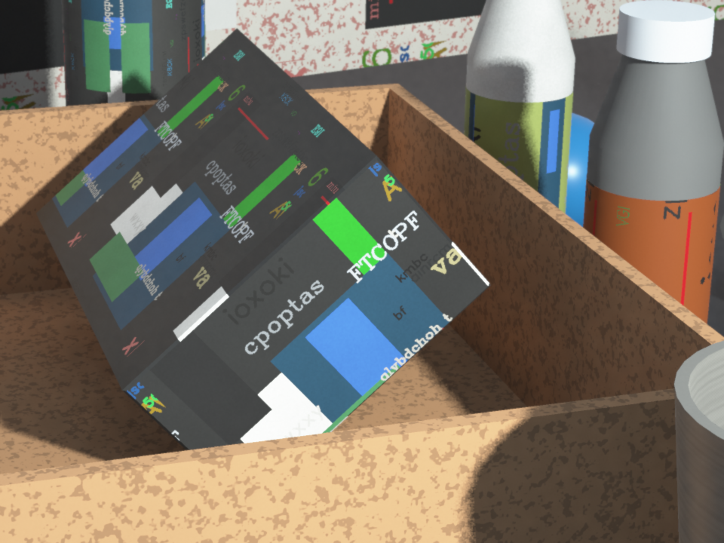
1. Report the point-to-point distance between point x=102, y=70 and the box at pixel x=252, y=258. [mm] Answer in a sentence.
The estimated distance from the box at pixel x=252, y=258 to point x=102, y=70 is 250 mm.
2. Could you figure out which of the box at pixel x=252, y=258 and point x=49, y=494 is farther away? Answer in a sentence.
Comparing point x=49, y=494 and the box at pixel x=252, y=258, the more distant object is the box at pixel x=252, y=258.
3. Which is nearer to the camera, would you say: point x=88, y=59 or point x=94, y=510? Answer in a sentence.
Out of point x=88, y=59 and point x=94, y=510, closest to the camera is point x=94, y=510.
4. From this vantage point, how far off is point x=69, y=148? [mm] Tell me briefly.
The distance between the lens and point x=69, y=148 is 695 mm.
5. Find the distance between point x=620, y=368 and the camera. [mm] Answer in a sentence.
The distance between the camera and point x=620, y=368 comes out to 549 mm.
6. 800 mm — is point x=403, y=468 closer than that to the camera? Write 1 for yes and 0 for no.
1
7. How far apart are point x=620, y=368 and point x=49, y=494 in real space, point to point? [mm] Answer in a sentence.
The actual distance between point x=620, y=368 and point x=49, y=494 is close to 202 mm.
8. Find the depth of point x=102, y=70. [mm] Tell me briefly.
Point x=102, y=70 sits 754 mm from the camera.
